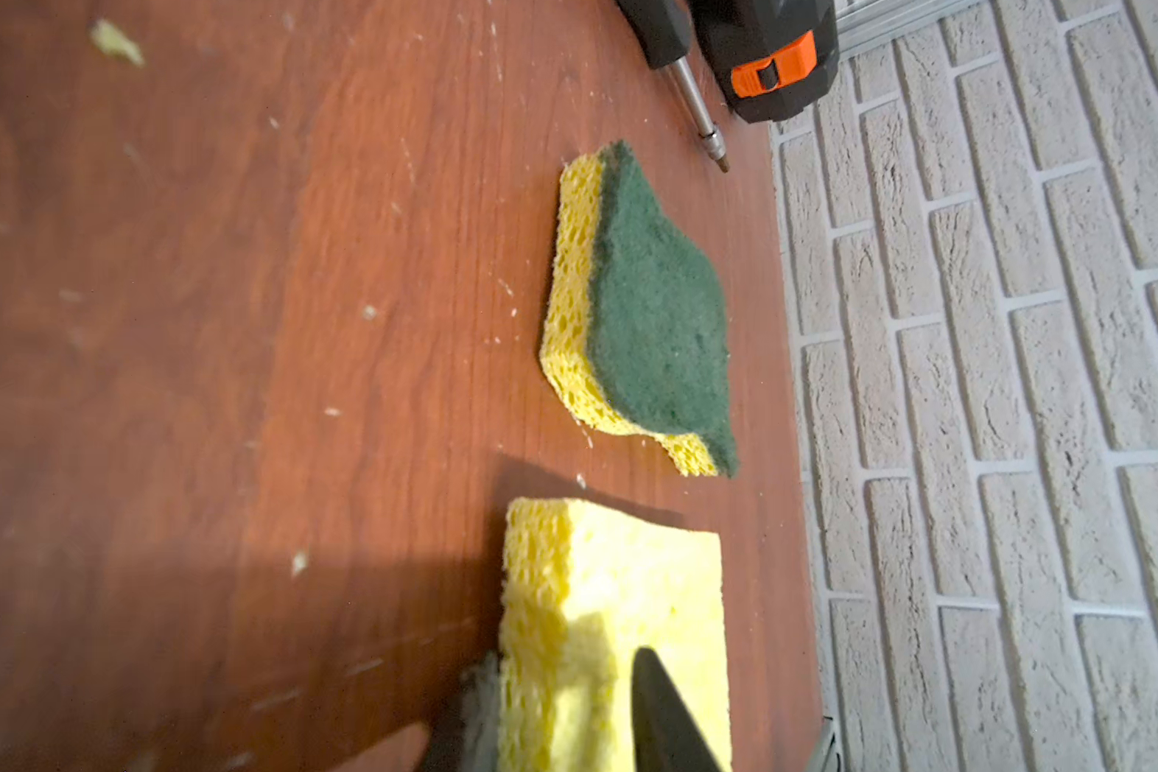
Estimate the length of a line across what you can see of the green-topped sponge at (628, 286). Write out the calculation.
Actual span ≈ 7.7 cm
Opposite edges: (616, 142), (641, 435)
Apparent span = √((641 − 616)² + (435 − 142)²) = 294 px
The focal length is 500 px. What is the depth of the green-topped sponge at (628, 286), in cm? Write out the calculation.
Depth = focal length × actual span ÷ apparent span = 500 × 7.7 ÷ 294 = 13.1 cm
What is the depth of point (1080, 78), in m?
0.477
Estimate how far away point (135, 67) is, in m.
0.062
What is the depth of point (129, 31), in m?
0.062
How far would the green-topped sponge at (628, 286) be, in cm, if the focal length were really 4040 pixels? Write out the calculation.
Depth = focal length × actual span ÷ apparent span = 4040 × 7.7 ÷ 294 = 105.8 cm
